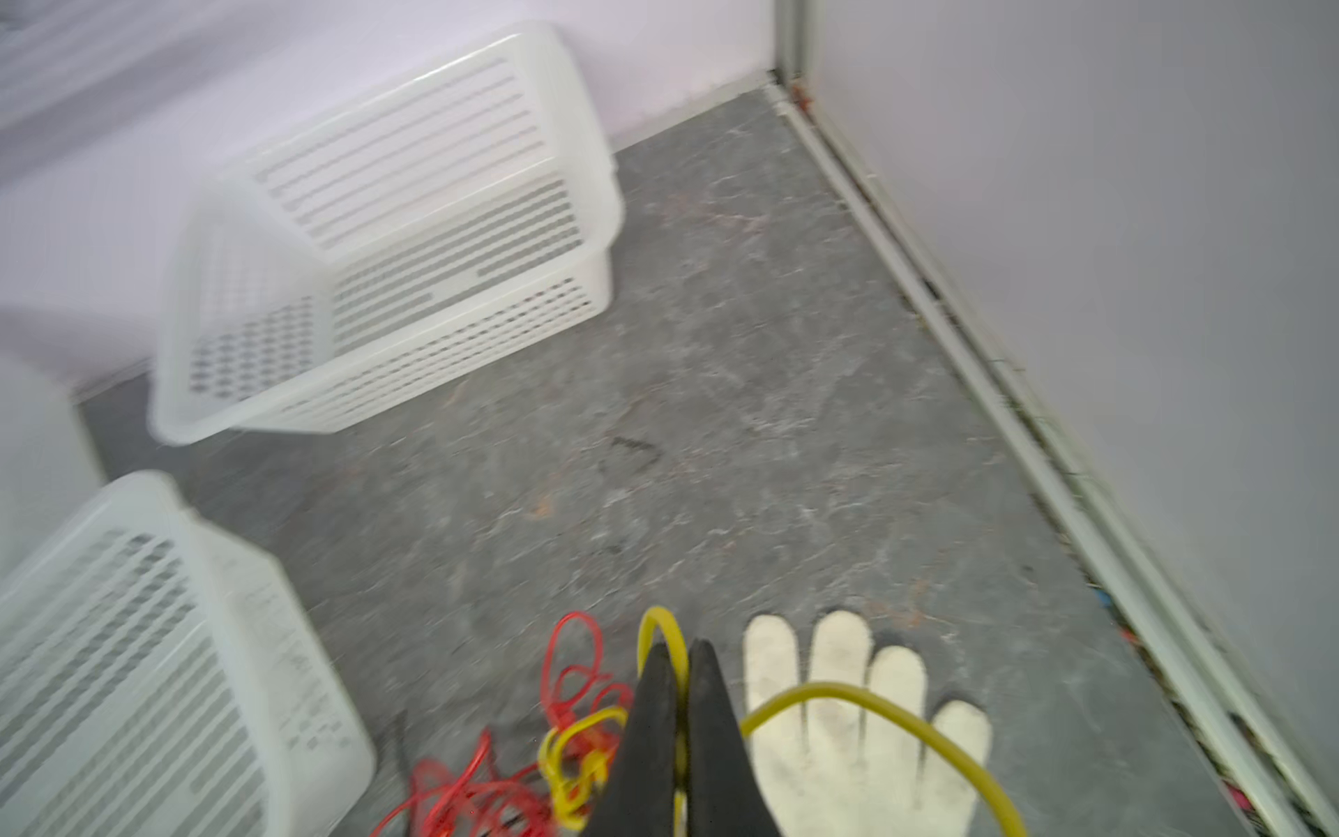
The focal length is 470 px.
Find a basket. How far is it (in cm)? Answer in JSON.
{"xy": [392, 248], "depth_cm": 48.0}
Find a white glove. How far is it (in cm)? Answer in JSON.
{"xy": [848, 780], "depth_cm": 25.4}
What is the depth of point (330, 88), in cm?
40.0
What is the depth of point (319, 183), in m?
0.439
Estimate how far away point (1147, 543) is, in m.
0.308
